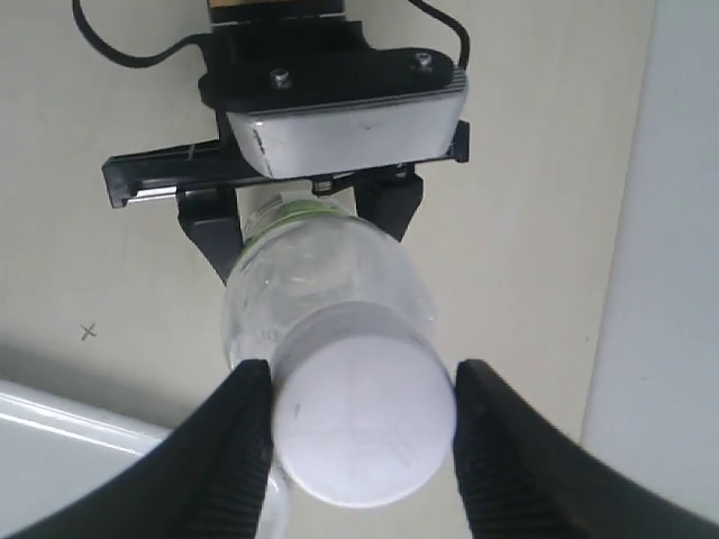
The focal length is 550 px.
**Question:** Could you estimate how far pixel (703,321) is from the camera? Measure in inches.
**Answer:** Around 14.0 inches.

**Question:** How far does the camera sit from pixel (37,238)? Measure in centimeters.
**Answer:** Around 27.7 centimeters.

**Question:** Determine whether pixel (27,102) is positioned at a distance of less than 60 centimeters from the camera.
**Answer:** Yep.

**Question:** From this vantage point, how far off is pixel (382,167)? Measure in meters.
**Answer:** Around 0.253 meters.

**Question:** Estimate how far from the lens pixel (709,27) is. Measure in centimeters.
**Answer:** Around 43.6 centimeters.

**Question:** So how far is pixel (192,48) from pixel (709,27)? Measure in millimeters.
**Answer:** Around 391 millimeters.

